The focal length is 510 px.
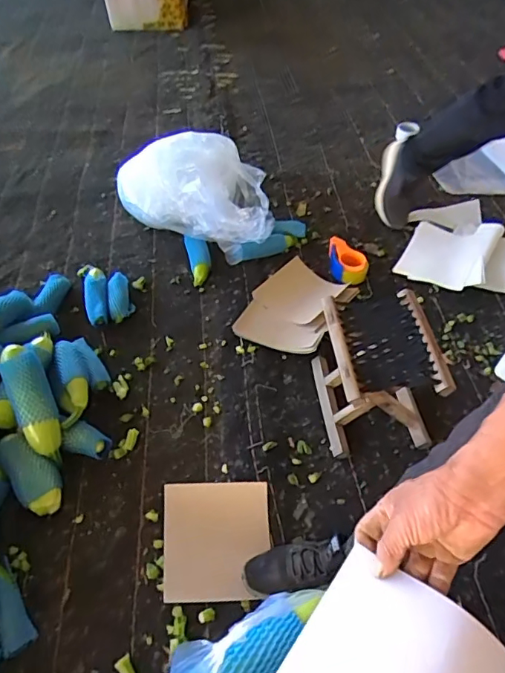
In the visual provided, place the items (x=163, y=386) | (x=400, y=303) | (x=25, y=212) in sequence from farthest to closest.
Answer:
(x=25, y=212), (x=163, y=386), (x=400, y=303)

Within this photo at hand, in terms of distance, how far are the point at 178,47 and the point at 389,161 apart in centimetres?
73.2

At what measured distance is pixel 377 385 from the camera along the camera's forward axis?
0.962 m

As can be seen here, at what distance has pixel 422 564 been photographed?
47.8 centimetres

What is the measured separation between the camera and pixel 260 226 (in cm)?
140.2

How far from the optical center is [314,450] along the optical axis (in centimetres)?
111.9

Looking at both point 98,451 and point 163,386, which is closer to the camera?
point 98,451

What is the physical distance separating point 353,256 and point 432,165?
0.325 m

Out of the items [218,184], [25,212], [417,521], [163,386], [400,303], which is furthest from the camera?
[25,212]

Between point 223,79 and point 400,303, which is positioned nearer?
point 400,303

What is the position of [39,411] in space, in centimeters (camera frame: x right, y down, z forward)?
(-44.1, 15.6, 105.7)

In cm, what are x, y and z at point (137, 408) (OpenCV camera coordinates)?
(-26.8, 16.6, 118.3)

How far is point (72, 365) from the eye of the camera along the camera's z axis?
1.174 meters

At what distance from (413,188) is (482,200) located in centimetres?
25.8

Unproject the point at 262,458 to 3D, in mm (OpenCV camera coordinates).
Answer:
(22, 262, 1097)

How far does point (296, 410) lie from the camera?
1185mm

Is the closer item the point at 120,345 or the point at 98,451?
the point at 98,451

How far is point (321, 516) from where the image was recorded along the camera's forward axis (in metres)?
1.031

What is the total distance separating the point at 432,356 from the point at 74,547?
0.796 metres

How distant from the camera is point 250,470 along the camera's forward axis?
1.088 metres

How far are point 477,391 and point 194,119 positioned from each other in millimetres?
1187

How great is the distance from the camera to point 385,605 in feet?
1.514

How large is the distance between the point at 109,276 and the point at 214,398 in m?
0.461
